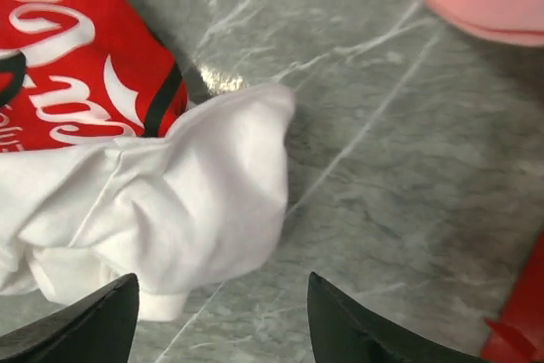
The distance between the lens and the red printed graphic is 19.0 centimeters.
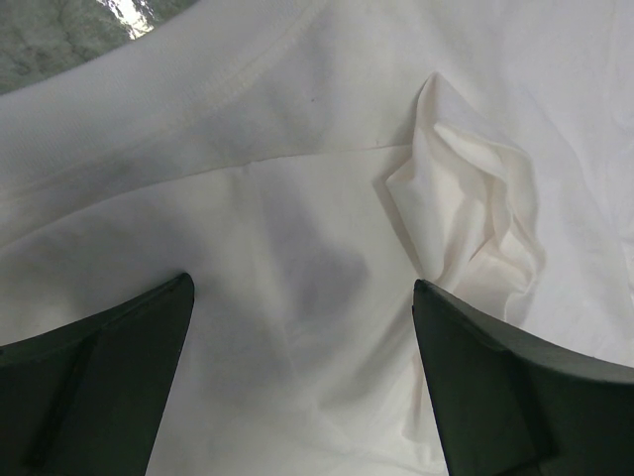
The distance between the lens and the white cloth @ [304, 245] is 17.0 centimeters.
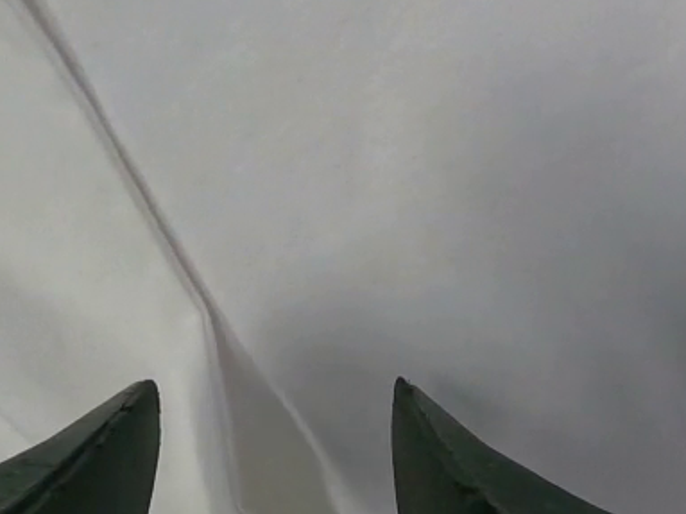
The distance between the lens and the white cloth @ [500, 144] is 14.5 centimeters.
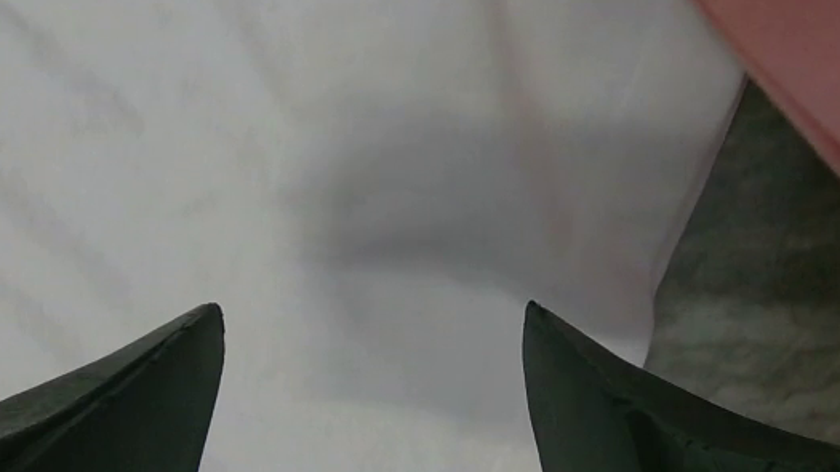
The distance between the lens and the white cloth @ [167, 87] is 16.6 centimeters.
